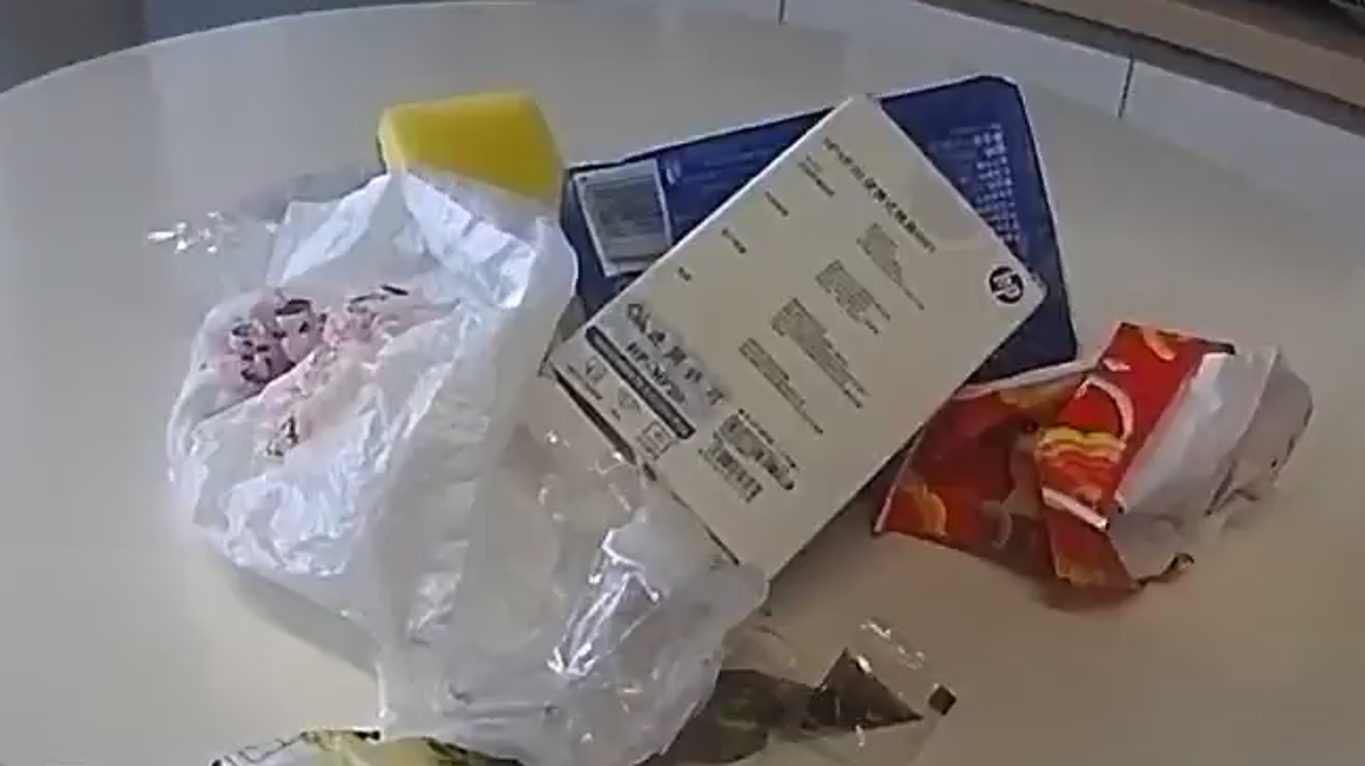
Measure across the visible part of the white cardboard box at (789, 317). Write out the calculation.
Physical size ≈ 7.3 cm
Edges: (700, 224), (907, 440)
Size in the image = sqrt((907 - 700)^2 + (440 - 224)^2) = 299 px
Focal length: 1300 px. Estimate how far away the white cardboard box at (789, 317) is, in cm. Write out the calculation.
Distance from the camera = focal length * physical size / size in the image = 1300 * 7.3 / 299 = 31.7 cm
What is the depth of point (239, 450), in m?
0.296
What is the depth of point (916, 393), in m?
0.311
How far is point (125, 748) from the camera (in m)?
0.269
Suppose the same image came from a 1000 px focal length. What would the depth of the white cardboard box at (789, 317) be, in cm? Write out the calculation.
Distance from the camera = focal length * physical size / size in the image = 1000 * 7.3 / 299 = 24.4 cm
